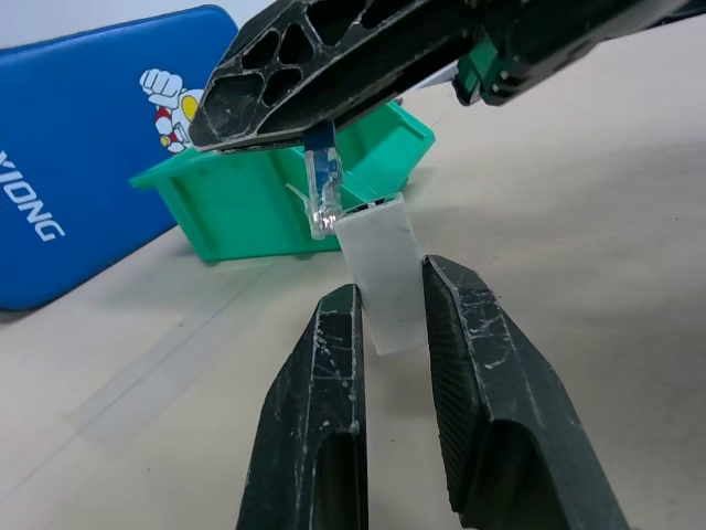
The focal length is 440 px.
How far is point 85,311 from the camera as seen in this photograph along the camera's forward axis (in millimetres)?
320

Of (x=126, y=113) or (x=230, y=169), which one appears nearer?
(x=230, y=169)

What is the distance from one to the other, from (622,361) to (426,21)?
10.4 cm

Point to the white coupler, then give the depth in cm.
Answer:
[380,283], 9.9 cm

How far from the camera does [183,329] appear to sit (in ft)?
0.79

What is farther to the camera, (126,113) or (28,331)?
(126,113)

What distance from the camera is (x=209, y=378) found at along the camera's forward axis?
0.19 meters

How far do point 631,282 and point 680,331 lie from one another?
0.03 m

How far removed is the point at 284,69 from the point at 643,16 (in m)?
0.07

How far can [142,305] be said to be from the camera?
0.962 feet

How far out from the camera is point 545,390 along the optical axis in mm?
60

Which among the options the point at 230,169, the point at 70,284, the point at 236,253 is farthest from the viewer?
the point at 70,284

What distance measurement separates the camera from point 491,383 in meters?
0.06

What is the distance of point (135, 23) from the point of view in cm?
40.5

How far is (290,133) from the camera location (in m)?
0.10

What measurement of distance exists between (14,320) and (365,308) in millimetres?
389

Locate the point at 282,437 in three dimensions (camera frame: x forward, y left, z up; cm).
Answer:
(5.9, 1.0, -2.3)

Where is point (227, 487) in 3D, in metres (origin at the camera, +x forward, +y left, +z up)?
(0.131, 0.038, -0.067)
